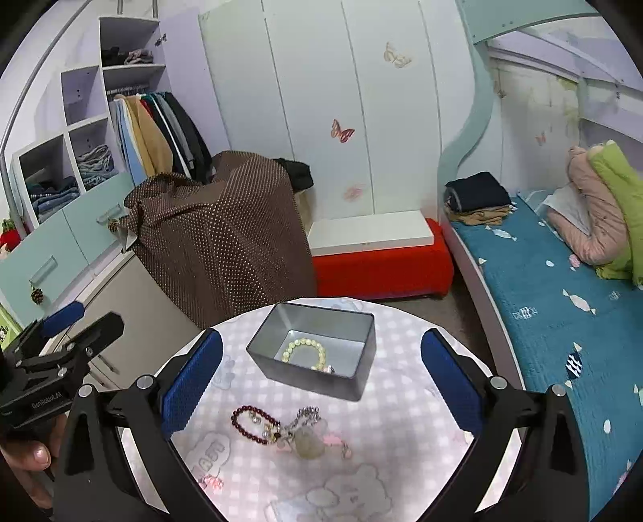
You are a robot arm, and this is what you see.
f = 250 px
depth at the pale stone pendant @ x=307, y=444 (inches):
9
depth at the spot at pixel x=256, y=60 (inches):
37
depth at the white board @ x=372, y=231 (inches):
48
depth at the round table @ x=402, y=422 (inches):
9
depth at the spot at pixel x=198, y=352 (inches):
3
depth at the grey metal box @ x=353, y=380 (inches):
9
